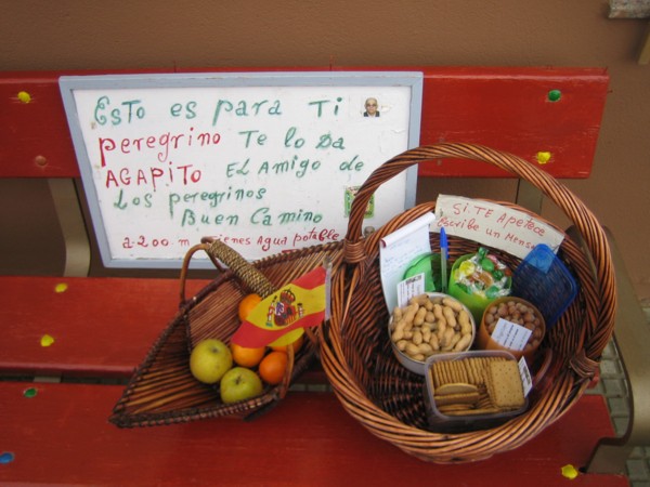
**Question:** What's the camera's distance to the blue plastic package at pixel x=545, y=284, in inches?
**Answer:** ~47.1 inches

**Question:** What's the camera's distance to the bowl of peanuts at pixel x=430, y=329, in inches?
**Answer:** ~47.6 inches

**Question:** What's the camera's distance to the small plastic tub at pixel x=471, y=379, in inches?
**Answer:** ~43.8 inches

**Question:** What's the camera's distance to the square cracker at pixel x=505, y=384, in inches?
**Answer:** ~43.3 inches

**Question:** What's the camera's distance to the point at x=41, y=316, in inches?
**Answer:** ~54.8 inches

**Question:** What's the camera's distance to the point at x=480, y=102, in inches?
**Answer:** ~51.6 inches

